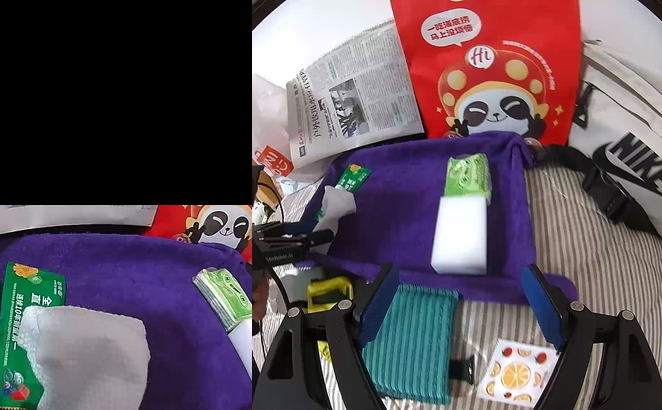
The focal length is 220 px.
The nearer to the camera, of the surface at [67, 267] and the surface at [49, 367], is the surface at [49, 367].
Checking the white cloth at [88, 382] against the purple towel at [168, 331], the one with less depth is the white cloth.
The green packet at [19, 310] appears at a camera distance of 14.7 cm.
